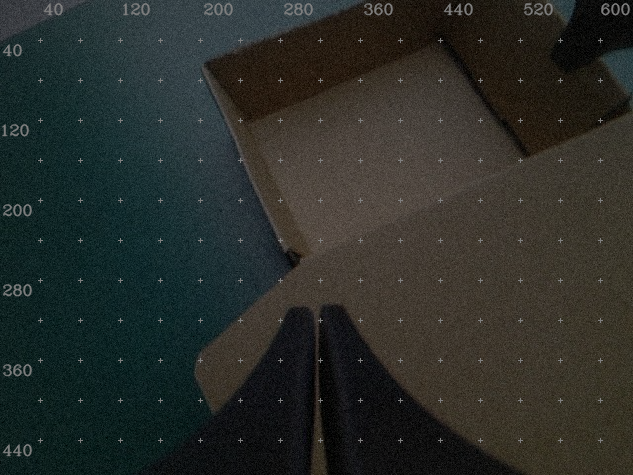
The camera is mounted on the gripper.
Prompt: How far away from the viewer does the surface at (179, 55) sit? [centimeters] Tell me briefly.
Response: Somewhere near 55.2 cm.

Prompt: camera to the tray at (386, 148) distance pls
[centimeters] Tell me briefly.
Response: 48.1 cm.

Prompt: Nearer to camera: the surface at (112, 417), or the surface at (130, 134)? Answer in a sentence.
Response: That would be the surface at (112, 417).

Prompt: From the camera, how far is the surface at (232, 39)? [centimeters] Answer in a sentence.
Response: The camera is 55.4 cm from the surface at (232, 39).

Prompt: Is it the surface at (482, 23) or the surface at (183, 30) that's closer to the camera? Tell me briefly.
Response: The surface at (482, 23).

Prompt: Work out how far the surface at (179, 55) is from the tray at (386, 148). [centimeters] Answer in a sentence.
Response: I get 25.9 cm.

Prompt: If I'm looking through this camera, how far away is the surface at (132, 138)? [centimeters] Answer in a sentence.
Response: That's 51.6 cm.

